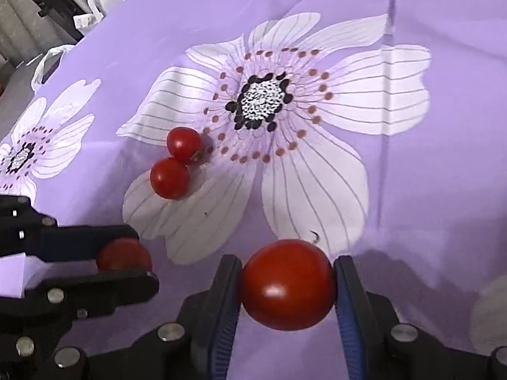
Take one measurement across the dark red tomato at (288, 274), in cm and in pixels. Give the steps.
Actual size ≈ 3.0 cm
Edges: (288, 239), (288, 330)
Apparent size = 330 - 239 = 91 px
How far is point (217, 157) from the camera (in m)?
0.251
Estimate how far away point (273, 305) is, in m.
0.103
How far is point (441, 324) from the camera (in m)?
0.136
